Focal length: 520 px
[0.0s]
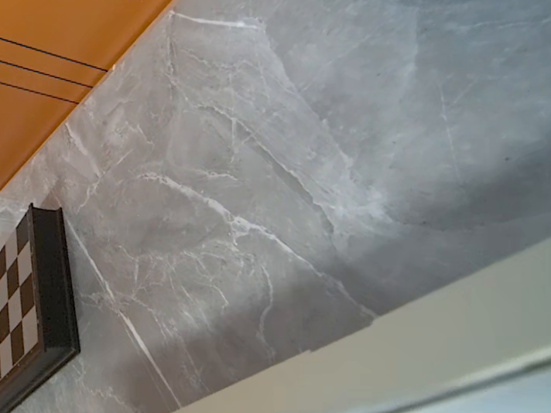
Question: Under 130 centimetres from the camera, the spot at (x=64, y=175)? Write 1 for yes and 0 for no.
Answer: 1

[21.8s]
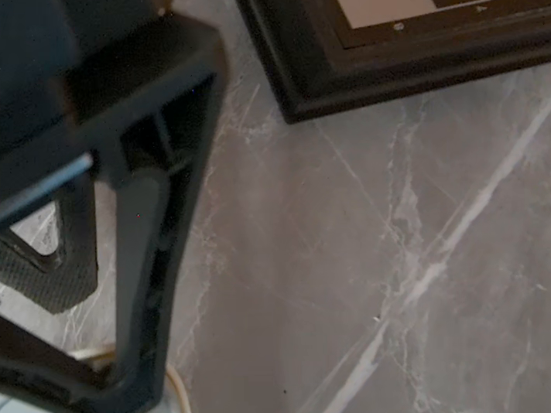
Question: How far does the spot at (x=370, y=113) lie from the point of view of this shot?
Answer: ~25.2 centimetres

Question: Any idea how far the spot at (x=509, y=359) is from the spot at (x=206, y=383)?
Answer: ~11.5 centimetres

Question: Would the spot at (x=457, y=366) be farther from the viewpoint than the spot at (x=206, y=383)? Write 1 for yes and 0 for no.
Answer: 1

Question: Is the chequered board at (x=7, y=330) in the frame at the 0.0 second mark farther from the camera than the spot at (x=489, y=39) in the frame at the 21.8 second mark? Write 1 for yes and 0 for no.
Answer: 1

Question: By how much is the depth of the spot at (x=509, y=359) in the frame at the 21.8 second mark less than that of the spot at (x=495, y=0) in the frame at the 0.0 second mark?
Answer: 3.8 centimetres

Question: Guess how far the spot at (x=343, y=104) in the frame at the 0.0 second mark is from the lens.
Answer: ~32.3 centimetres

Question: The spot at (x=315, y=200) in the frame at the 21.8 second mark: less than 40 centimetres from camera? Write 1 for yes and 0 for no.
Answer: 1

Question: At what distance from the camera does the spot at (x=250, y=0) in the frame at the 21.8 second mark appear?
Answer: ~24.0 centimetres

